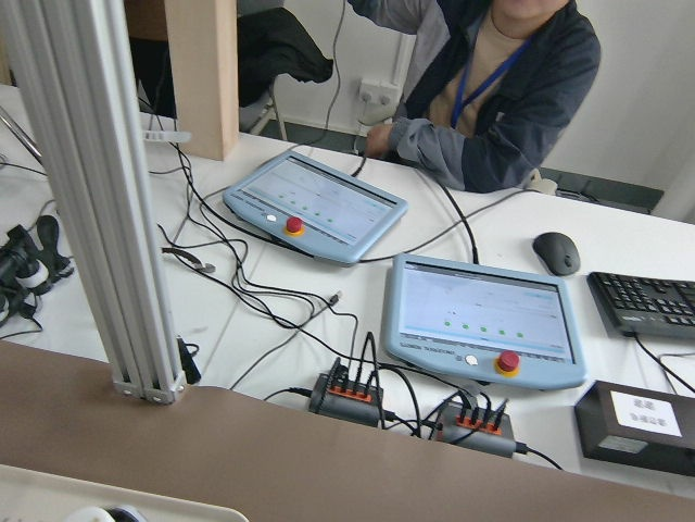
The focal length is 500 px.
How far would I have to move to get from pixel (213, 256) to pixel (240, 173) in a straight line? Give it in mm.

Best guess: 234 mm.

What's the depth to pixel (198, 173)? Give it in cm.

The depth is 100.3 cm.

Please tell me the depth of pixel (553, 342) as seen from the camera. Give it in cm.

The camera is 73.2 cm from pixel (553, 342).

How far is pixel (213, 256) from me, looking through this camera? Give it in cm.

Roughly 85.3 cm from the viewpoint.

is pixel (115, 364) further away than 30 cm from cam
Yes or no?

Yes

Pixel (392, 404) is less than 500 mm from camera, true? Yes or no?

No

